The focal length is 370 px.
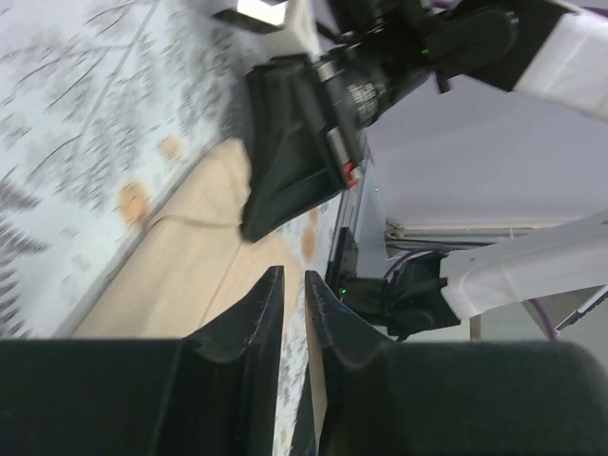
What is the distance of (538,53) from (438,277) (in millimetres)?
239

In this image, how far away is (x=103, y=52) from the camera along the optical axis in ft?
0.61

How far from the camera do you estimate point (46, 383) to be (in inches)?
1.23

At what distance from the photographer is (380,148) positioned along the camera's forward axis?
662mm

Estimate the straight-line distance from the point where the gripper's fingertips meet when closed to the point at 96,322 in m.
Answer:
0.10

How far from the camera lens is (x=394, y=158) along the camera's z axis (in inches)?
26.46

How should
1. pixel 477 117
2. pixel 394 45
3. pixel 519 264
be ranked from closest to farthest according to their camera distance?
pixel 394 45 < pixel 519 264 < pixel 477 117

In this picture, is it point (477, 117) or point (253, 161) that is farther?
point (477, 117)

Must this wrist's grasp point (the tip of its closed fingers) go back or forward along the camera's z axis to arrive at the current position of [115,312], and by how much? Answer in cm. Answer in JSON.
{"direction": "forward", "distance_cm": 3.4}

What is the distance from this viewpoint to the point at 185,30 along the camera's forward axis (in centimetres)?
24.1

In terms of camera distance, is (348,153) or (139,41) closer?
(139,41)

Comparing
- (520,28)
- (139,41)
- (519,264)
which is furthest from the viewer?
(519,264)

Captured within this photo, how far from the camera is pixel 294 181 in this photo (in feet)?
0.91

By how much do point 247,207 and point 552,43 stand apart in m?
0.23

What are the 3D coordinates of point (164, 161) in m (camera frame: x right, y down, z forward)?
(-0.079, -0.041, 0.222)

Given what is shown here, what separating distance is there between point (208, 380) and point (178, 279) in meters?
0.20

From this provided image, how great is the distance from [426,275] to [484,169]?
0.33m

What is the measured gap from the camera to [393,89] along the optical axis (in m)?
0.29

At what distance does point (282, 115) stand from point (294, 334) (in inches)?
6.72

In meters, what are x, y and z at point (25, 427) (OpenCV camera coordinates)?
(-0.021, 0.015, 0.029)

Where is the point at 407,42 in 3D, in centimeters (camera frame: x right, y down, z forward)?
(8.6, -14.6, 28.6)

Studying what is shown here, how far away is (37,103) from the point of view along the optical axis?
155 mm

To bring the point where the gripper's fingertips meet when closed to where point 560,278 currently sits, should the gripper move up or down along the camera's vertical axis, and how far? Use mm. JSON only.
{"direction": "down", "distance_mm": 28}

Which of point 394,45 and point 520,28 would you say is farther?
point 394,45

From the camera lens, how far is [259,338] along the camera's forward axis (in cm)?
7.8

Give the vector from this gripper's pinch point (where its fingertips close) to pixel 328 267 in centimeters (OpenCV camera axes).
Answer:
(4.3, 2.9, 33.6)

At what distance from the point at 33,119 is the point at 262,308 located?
134mm
